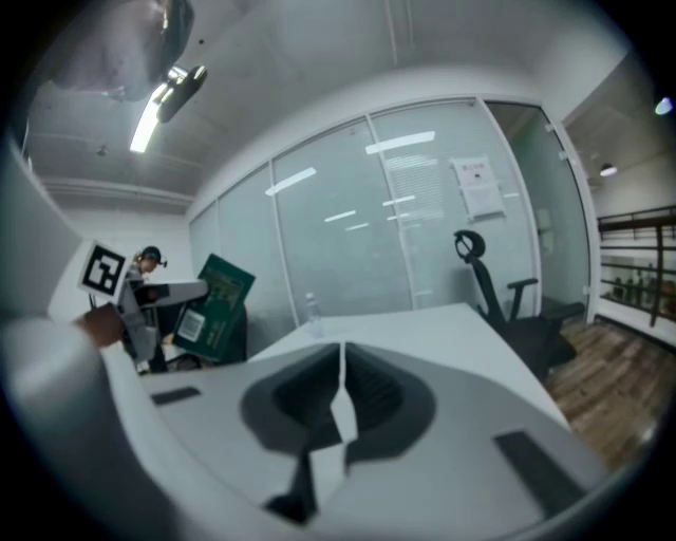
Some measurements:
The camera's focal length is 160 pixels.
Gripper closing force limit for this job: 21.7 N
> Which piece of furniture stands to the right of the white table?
a black office chair
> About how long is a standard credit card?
A standard credit card is about 8.6 centimetres long.
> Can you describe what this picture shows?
A fisheye view from a gripper shows a white table in an office with frosted glass panels, a dark chair, and a person at the left near a green package and a black-and-white square marker.
> Along the optical axis, what's the offset from the lifted pack seen at (213, 304) to the point seen at (311, 309) in mm? Write numbers in words.
Five hundred seventy-two millimetres
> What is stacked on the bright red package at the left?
The package at the left is green, not red.
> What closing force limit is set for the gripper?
21.7 N
